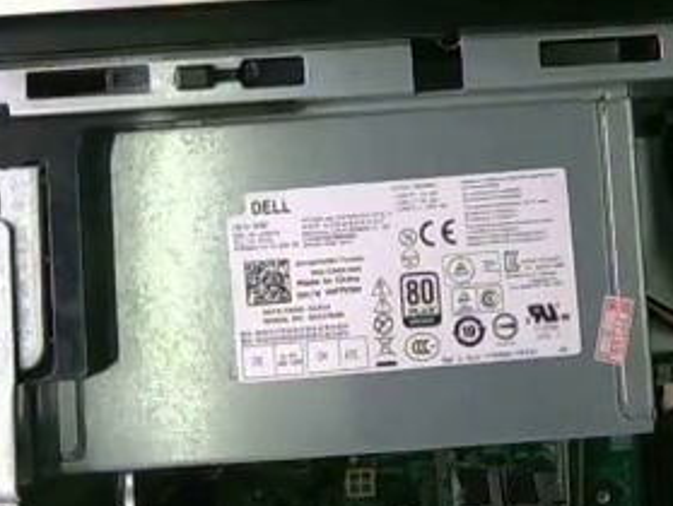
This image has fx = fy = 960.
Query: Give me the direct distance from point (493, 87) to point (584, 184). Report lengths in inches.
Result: 1.2 inches
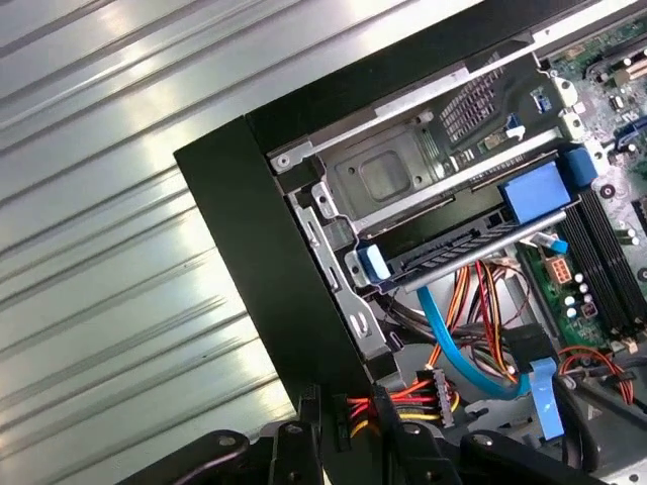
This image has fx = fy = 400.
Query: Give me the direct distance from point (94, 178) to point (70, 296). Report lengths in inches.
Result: 4.2 inches
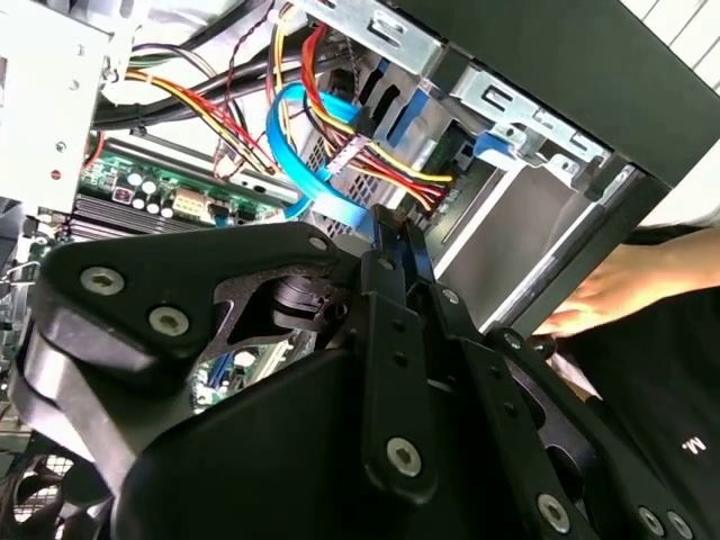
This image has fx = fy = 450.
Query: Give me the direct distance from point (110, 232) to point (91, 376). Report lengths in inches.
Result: 10.8 inches
